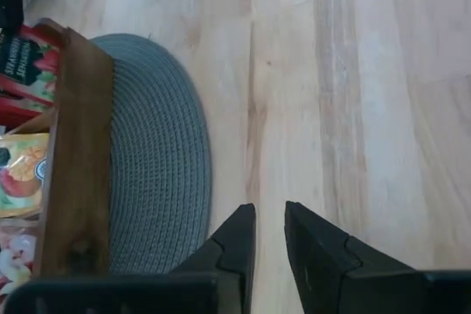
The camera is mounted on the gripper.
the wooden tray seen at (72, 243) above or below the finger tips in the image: Below.
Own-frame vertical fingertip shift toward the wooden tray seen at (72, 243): Down.
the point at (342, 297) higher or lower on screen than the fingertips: Lower.
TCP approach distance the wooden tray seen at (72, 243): 6.3 centimetres.
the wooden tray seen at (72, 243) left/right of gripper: Left.
